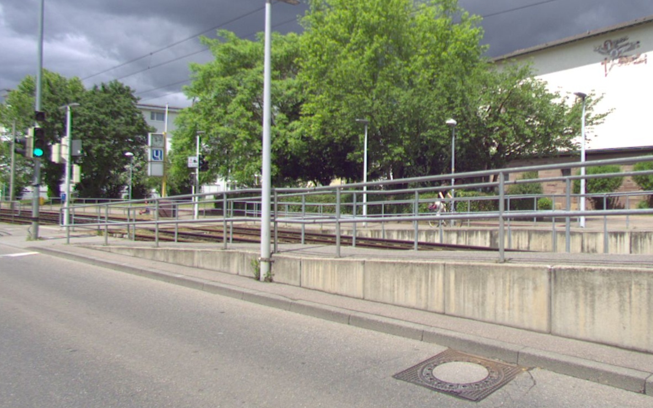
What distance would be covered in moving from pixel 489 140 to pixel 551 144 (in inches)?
111

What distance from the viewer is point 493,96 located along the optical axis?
2178 cm

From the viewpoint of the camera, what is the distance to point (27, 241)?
18309 mm

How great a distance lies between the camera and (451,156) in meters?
25.7

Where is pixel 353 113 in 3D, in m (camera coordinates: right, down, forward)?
(1.15, -3.64, 22.60)

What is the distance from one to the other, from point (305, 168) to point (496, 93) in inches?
483

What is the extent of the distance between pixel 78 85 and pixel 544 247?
5761 centimetres

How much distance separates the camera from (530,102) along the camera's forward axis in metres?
21.0

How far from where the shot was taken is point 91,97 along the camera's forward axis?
56.0 metres

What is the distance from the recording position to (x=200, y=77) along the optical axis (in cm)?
3030

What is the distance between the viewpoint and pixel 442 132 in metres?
22.2

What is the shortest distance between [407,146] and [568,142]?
748 centimetres

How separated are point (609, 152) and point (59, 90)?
49484 mm

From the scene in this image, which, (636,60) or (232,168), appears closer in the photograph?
(232,168)

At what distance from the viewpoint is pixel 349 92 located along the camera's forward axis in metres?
24.1

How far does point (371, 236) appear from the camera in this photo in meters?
18.9

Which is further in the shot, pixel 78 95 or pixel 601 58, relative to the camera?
pixel 78 95

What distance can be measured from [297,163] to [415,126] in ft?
40.2

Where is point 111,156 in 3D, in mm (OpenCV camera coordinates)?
(-19348, -4285, 53129)

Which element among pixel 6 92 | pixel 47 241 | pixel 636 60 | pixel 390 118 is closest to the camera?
pixel 47 241

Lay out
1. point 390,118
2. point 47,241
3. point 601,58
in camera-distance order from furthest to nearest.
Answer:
point 601,58
point 390,118
point 47,241

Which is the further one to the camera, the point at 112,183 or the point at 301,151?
the point at 112,183

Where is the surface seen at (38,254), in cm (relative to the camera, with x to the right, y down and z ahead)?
(-648, 110, 1358)
